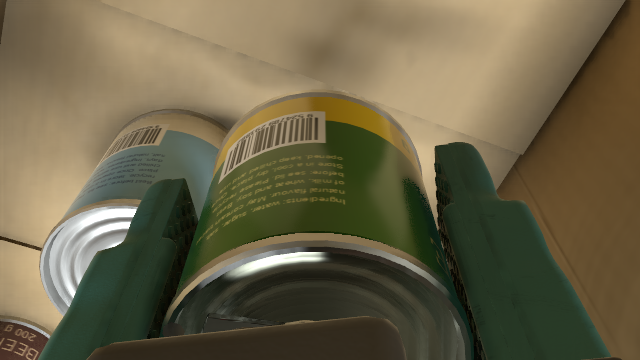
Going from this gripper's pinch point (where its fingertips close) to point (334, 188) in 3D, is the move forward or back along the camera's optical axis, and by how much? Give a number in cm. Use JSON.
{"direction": "back", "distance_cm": 4.3}

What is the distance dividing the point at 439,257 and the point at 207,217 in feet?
0.16

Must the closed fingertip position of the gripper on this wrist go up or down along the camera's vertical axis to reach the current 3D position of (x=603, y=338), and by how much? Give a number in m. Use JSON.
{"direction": "down", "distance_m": 0.047}

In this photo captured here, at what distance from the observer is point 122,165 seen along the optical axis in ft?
0.76

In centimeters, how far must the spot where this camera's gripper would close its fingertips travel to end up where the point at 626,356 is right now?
11.4

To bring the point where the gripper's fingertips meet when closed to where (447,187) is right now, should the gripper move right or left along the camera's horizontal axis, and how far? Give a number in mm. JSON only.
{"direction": "right", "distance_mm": 30}

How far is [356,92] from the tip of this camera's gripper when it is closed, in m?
0.12

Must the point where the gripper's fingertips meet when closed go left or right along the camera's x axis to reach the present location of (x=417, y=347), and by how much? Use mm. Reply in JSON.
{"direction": "right", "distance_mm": 20}

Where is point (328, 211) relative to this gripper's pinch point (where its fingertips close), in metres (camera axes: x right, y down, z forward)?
(0.003, -0.001, -0.050)

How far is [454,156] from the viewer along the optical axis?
0.14 metres

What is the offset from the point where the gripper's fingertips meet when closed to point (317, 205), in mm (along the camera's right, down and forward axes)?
(1, -2, -49)

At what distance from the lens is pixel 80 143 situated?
287 millimetres

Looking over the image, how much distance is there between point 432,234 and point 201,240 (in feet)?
0.16

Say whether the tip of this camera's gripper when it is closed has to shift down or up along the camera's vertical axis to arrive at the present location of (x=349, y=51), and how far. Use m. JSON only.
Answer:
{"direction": "up", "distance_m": 0.064}

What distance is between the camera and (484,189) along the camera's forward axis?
12.7 centimetres

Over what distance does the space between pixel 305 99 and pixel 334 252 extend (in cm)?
6.4

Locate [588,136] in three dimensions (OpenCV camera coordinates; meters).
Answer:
(0.112, -0.018, 0.242)

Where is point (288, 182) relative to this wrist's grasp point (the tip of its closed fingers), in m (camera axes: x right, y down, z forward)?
(-0.005, -0.006, -0.040)

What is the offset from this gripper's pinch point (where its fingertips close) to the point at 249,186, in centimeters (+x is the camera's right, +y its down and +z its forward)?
(-1.4, -0.5, -3.6)

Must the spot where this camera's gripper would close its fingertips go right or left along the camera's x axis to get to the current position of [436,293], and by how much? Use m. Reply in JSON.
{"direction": "right", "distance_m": 0.022}
